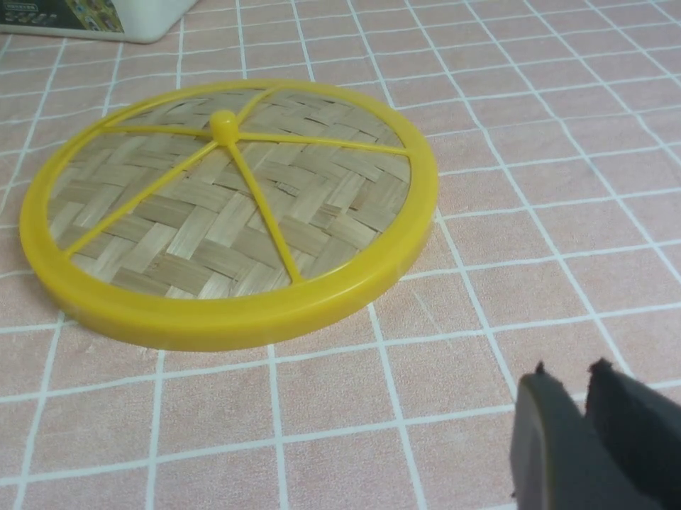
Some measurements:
### Distance of the lid at (228, 213) from the lens (centimetres)? Digits only.
32.5

### Which one is more in the foreground, the spot at pixel (184, 285) or the spot at pixel (670, 124)?
spot at pixel (184, 285)

### Find the depth of the spot at pixel (223, 137). [centimetres] Digits only.
36.0

### Tell me if the spot at pixel (552, 238) is nearer to the camera than 20cm. Reply YES or NO.
NO

### Range to the spot at pixel (672, 149) (centimetres)? Digits only.
38.5

### Give me the range from the camera to the spot at pixel (196, 466). [centimetres] Digits only.
25.1

